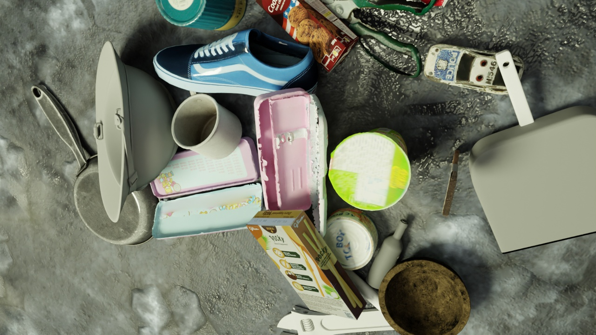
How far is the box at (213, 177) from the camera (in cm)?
70.3
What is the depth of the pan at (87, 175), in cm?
78.6
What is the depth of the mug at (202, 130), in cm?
64.3
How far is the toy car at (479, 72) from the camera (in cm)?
51.9
